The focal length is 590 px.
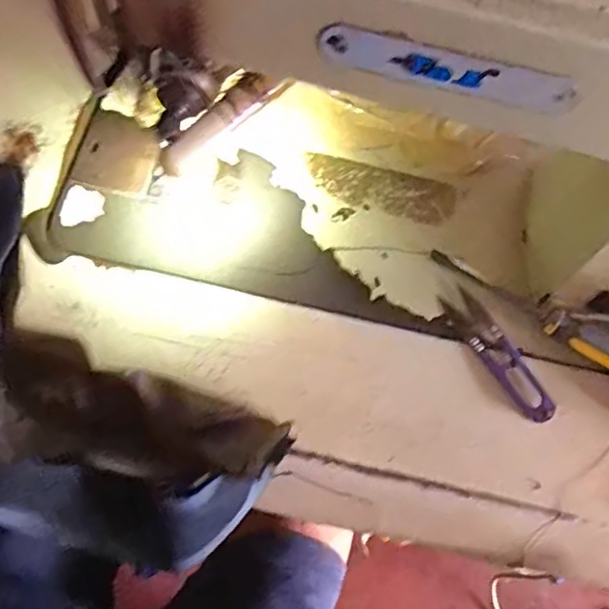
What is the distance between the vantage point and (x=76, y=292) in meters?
0.390

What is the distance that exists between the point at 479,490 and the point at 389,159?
244 millimetres

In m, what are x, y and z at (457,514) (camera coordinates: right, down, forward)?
(0.094, 0.129, 0.366)

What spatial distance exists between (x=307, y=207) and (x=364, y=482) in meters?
0.193

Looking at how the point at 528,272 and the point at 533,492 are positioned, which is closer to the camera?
the point at 533,492

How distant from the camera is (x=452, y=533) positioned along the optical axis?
0.374m

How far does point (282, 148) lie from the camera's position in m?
0.444

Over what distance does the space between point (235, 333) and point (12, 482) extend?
0.526 ft

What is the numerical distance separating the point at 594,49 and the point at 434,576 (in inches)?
40.47

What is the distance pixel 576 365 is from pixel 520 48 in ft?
0.771

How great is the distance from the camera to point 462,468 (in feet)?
1.190

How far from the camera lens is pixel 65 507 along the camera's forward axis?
38.7 cm

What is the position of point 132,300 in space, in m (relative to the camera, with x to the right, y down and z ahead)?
(-0.113, -0.003, 0.390)

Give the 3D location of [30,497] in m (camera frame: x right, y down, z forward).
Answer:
(-0.172, 0.121, 0.372)

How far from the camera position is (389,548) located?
1.075m

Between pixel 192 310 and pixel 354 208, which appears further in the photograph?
pixel 354 208

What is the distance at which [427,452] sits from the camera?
364mm

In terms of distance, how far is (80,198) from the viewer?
418 mm

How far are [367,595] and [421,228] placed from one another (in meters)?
0.878

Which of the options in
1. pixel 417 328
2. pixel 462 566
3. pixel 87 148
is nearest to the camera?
pixel 417 328

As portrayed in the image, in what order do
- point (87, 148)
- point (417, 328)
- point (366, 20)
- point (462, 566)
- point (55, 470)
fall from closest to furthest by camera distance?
point (366, 20)
point (55, 470)
point (417, 328)
point (87, 148)
point (462, 566)

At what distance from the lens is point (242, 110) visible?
0.317 metres

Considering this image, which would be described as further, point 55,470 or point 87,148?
point 87,148
